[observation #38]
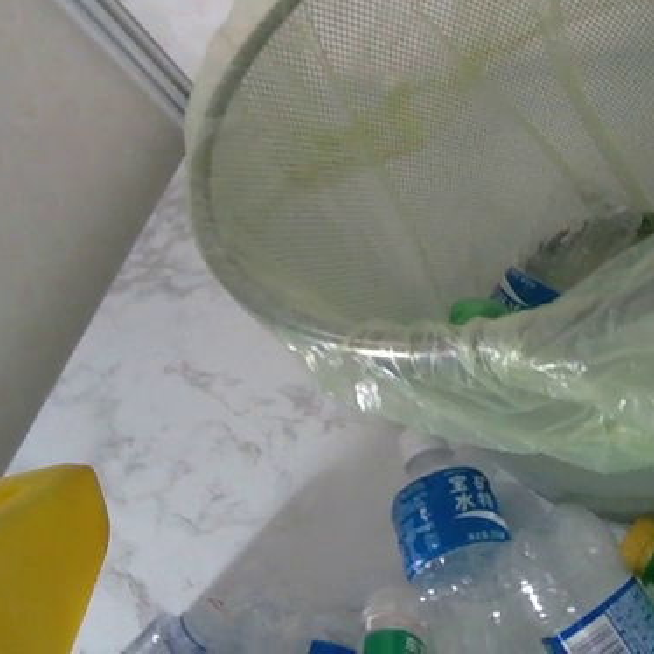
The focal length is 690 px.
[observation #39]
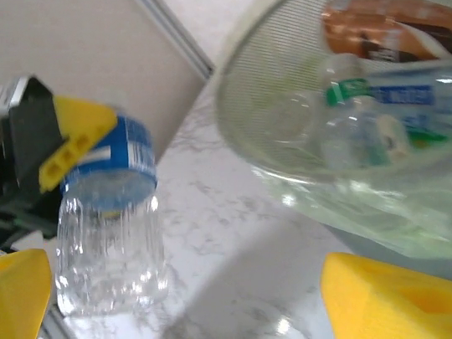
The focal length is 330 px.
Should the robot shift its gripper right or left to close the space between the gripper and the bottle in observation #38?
Right
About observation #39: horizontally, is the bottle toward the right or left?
Left
